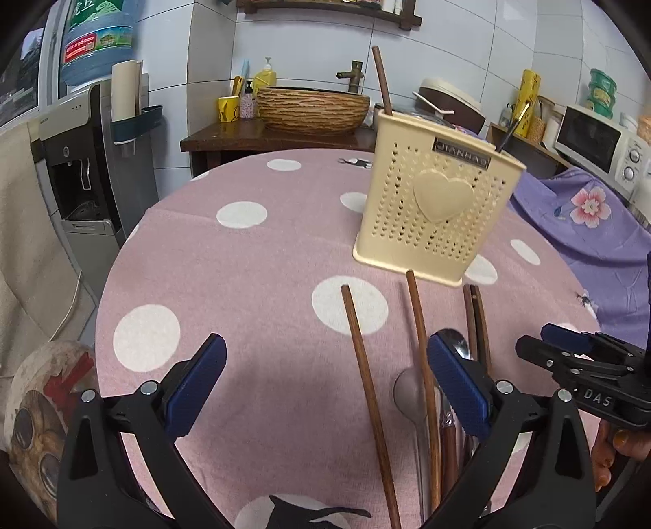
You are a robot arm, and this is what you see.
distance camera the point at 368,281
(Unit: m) 0.254 m
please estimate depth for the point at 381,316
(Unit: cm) 22.1 cm
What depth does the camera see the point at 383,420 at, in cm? 14.8 cm
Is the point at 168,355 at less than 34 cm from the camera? Yes
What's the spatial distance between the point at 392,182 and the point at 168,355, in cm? 23.9 cm
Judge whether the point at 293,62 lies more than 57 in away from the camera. No
